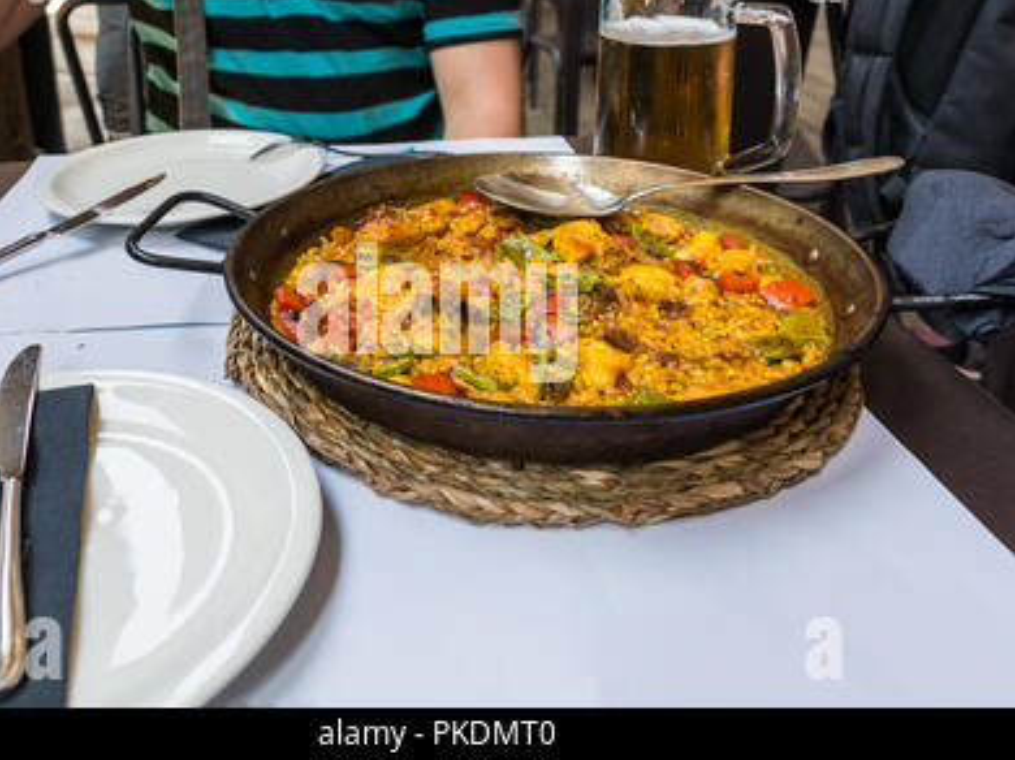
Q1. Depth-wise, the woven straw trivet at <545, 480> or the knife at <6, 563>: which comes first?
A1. The knife

